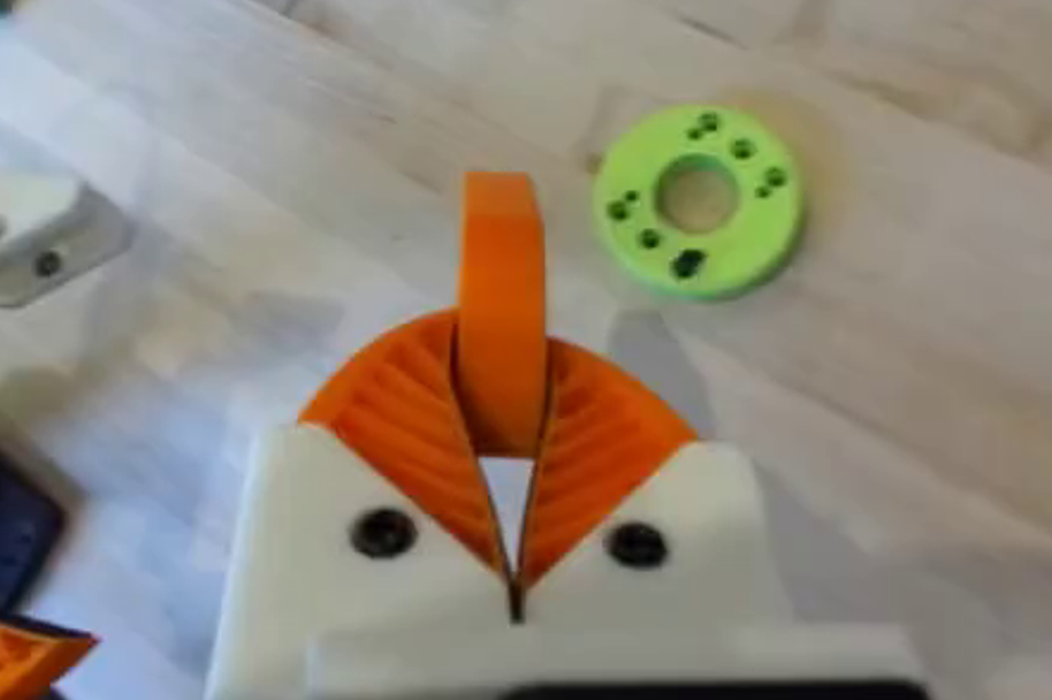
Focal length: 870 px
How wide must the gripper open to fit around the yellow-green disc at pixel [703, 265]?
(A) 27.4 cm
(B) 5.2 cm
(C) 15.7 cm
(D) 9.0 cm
(D) 9.0 cm
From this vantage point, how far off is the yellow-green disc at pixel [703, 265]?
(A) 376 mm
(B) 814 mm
(A) 376 mm
